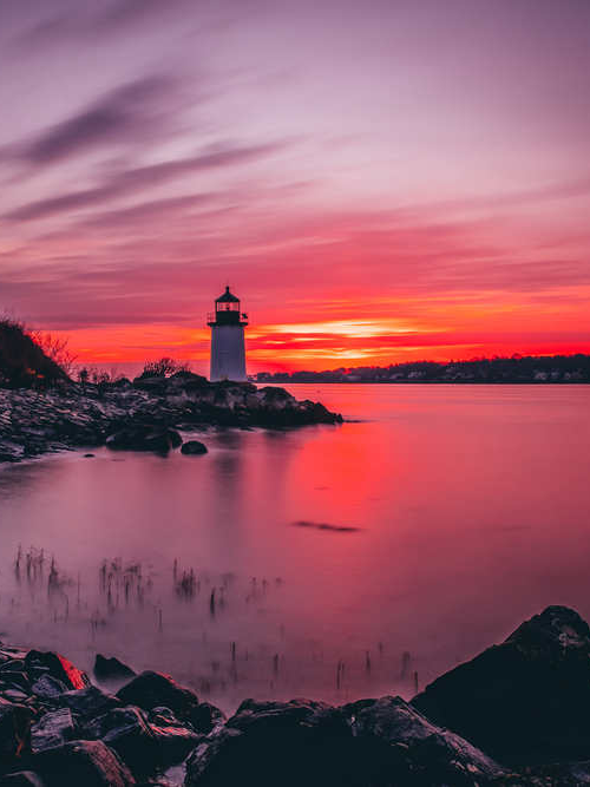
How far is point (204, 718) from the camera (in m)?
4.98
